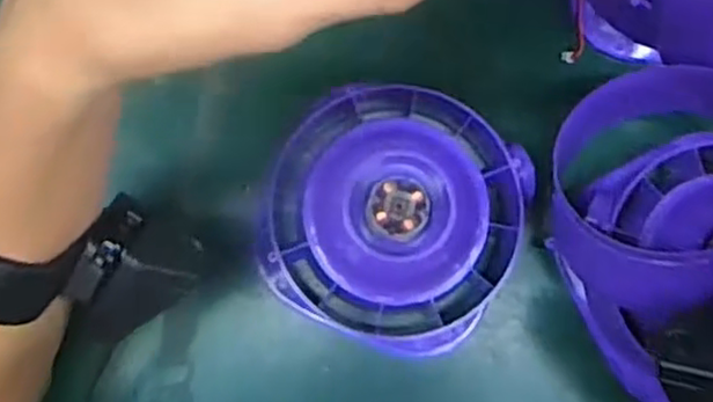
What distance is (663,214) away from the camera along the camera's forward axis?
0.40 metres

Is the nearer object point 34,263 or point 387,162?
point 34,263

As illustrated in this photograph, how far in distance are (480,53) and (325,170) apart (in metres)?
0.12

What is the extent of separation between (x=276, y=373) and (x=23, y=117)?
0.25 m

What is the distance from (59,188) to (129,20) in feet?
0.30

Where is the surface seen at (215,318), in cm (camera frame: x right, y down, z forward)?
(-7.8, 6.4, 44.6)

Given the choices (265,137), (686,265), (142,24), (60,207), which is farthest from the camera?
(265,137)

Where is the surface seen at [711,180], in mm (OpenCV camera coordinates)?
(185, -11, 405)

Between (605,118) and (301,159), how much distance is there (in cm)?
16.2

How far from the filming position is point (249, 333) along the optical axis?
1.455ft

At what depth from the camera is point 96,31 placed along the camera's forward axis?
7.69 inches

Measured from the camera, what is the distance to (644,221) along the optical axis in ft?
1.33

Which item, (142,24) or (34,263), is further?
(34,263)

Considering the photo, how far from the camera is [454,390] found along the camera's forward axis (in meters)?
0.44

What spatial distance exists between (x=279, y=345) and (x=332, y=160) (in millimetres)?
111

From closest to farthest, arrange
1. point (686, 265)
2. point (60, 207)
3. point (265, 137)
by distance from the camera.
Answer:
point (60, 207) < point (686, 265) < point (265, 137)

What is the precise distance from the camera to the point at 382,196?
388 millimetres

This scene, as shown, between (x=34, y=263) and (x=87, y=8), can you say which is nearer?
(x=87, y=8)

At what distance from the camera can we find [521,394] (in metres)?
0.44

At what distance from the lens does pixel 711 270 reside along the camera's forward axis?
1.236 feet

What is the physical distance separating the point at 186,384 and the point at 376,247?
0.14 meters

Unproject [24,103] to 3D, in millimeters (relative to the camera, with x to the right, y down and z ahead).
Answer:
(-93, -27, 223)

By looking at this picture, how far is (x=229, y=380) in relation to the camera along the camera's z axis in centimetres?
44.1
